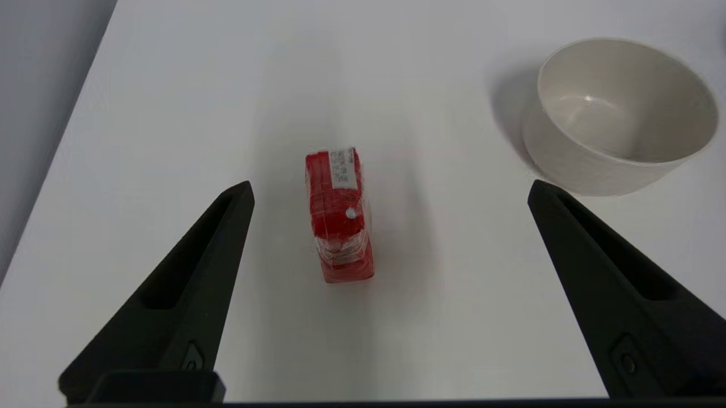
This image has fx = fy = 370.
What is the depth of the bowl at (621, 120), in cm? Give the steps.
True span ≈ 11.7 cm
Opposite edges: (599, 195), (644, 44)
Span in the image = sqrt((644 - 599)^2 + (195 - 44)^2) = 158 px
Distance = focal length * true span / span in the image = 370 * 11.7 / 158 = 27.4 cm
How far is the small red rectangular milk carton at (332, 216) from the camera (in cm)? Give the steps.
True span ≈ 2.7 cm
Opposite edges: (311, 219), (366, 212)
Span in the image = sqrt((366 - 311)^2 + (219 - 212)^2) = 55 px
Distance = focal length * true span / span in the image = 370 * 2.7 / 55 = 18.2 cm
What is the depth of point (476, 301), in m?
0.24
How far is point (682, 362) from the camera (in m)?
0.06
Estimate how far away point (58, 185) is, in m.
0.29
